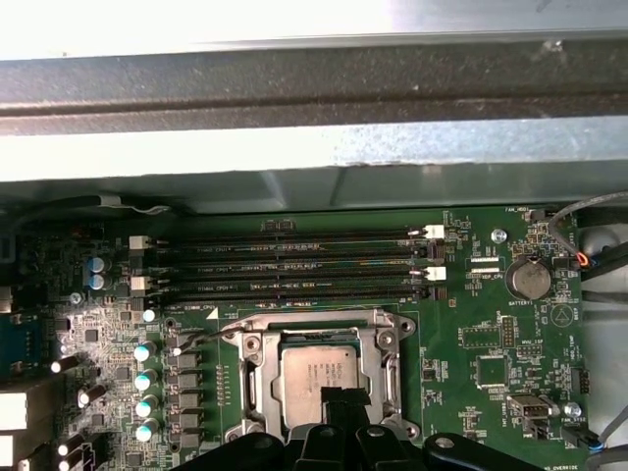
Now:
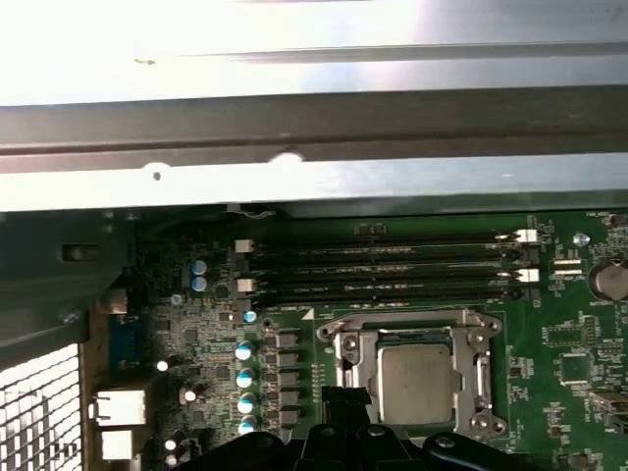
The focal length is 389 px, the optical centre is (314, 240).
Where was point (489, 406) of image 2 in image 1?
[398, 411]
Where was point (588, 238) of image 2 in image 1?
[505, 235]
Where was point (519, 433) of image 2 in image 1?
hidden
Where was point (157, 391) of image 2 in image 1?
[54, 393]
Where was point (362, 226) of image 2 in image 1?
[268, 222]
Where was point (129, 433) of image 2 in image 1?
[10, 438]
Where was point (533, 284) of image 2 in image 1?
[445, 282]
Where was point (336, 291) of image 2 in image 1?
[241, 290]
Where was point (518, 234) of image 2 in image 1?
[426, 229]
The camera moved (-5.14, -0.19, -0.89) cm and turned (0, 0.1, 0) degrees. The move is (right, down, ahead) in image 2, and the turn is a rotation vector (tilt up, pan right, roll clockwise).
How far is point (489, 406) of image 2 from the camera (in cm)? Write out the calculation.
Same point in image 1: (398, 411)
Lens distortion: small
With the camera's turn undone = (398, 411) rotated by (0, -0.1, 0) degrees = (397, 411)
Disparity in x = 397 - 489 = -92 px
Pixels from centre = 397 - 314 = 83 px
Depth = (focal length × move right - pixels from centre × move ahead) / disparity = (389 × (-5.14) - 83 × (-0.89)) / (-92) = (-1999.46 - (-73.87)) / (-92) = -1925.59 / (-92) = 20.9 cm
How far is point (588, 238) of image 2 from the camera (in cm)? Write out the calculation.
Same point in image 1: (505, 235)
Lens distortion: small
With the camera's turn undone = (505, 235) rotated by (0, -0.1, 0) degrees = (504, 235)
Disparity in x = 504 - 588 = -84 px
Pixels from centre = 504 - 314 = 190 px
Depth = (focal length × move right - pixels from centre × move ahead) / disparity = (389 × (-5.14) - 190 × (-0.89)) / (-84) = (-1999.46 - (-169.1)) / (-84) = -1830.36 / (-84) = 21.8 cm
